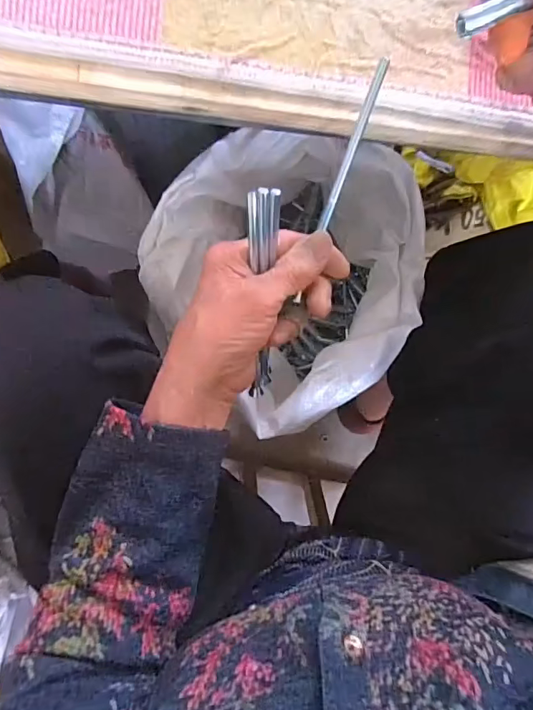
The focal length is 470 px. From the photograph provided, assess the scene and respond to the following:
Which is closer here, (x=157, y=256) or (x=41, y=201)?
(x=157, y=256)

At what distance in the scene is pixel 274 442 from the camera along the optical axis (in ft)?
2.561

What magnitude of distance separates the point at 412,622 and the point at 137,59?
1.168 feet

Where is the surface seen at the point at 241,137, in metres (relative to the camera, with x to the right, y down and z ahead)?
(-0.022, -0.188, 0.402)

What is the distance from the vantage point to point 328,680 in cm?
20.4

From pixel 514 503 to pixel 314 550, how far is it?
0.172 meters

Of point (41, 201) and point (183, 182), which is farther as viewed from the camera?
point (41, 201)

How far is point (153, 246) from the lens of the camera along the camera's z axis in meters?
0.390

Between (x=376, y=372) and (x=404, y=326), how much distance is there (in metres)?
0.051

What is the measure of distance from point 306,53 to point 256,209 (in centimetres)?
11.4

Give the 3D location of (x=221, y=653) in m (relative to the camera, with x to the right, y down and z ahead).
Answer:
(-0.024, 0.162, 0.253)

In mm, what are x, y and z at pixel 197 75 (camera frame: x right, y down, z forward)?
(-42, -171, 283)

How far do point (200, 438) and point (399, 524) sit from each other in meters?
0.255

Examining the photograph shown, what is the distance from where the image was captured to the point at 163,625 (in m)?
0.289

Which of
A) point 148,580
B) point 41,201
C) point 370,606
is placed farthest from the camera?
point 41,201

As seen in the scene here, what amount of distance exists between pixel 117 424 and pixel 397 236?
321 mm

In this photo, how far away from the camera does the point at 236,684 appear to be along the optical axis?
23.5cm

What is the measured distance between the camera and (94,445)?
0.935ft

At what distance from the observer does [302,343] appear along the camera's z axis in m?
0.611

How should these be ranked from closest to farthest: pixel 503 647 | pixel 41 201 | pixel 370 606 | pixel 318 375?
pixel 503 647 → pixel 370 606 → pixel 318 375 → pixel 41 201

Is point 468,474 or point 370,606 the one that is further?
point 468,474

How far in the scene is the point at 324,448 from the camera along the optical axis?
798 millimetres

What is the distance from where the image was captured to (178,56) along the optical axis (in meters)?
0.281
